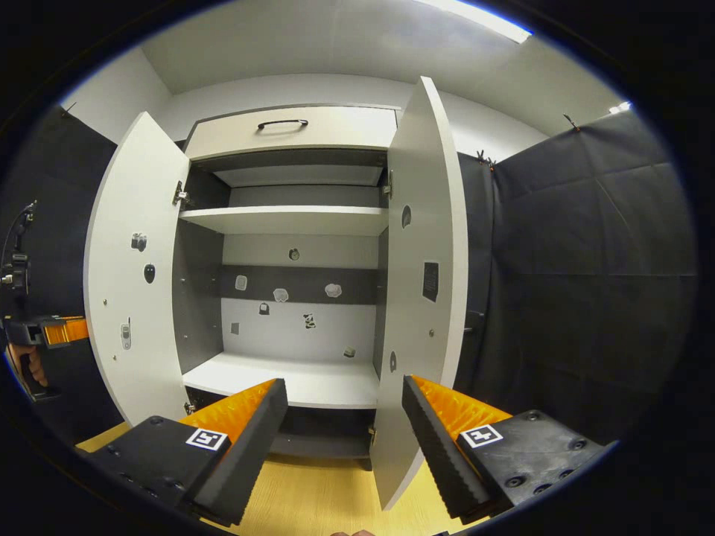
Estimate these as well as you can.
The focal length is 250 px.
Checking: how far is pixel (369, 136) from pixel (320, 312), in cm?
Best guess: 59.6 centimetres.
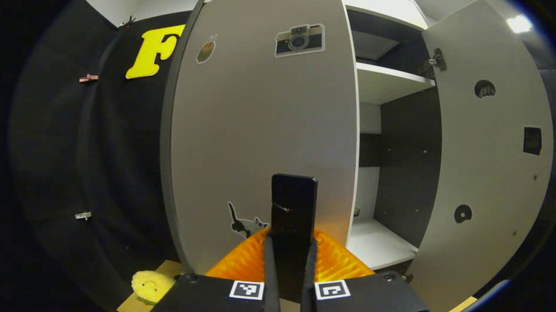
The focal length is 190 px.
Checking: how far is pixel (421, 137) from pixel (393, 68), in cm?
Best guess: 26.0 centimetres.
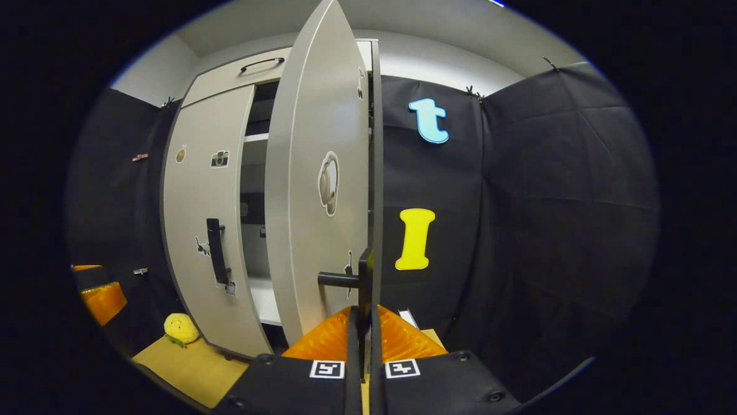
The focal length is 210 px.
Checking: how far is pixel (277, 199) from pixel (457, 217), in cm?
Best guess: 97.4 centimetres.
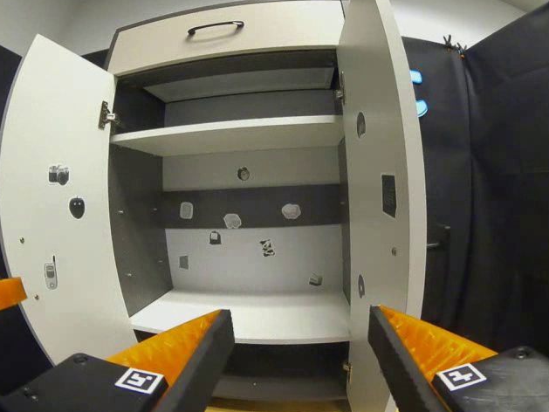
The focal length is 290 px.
Checking: how far is pixel (216, 307) from pixel (108, 95), in cm?
Best guess: 60.8 centimetres.
